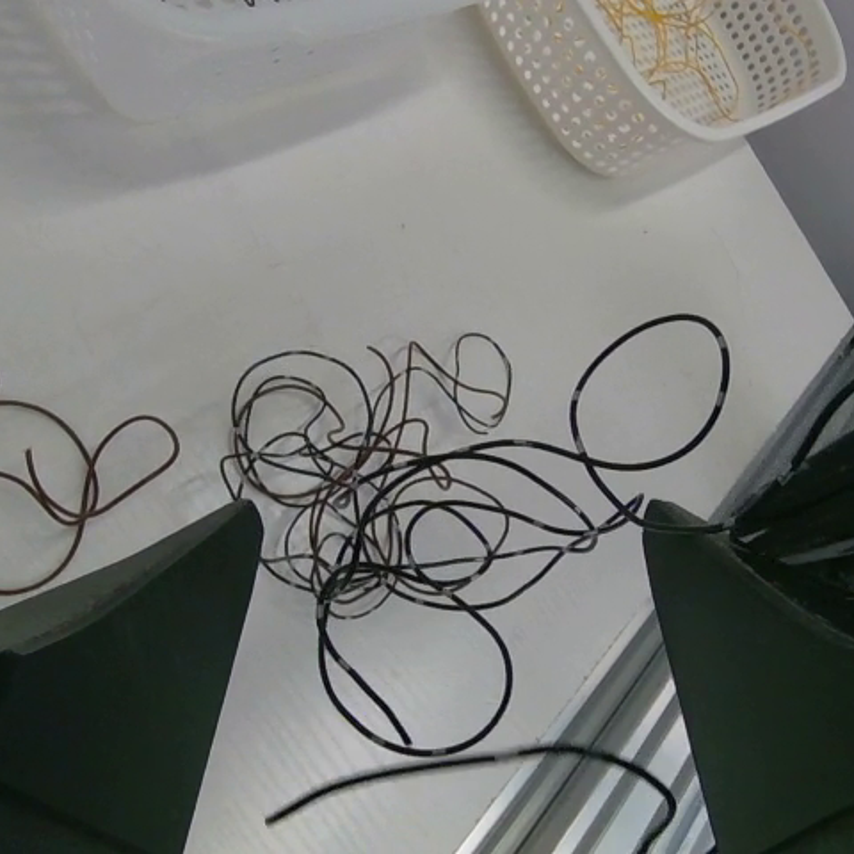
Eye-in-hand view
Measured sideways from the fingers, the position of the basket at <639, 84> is 0.108 metres to the right.
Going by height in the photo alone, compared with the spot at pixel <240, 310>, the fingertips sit lower.
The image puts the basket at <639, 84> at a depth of 0.403 metres.
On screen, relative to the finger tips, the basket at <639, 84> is higher.
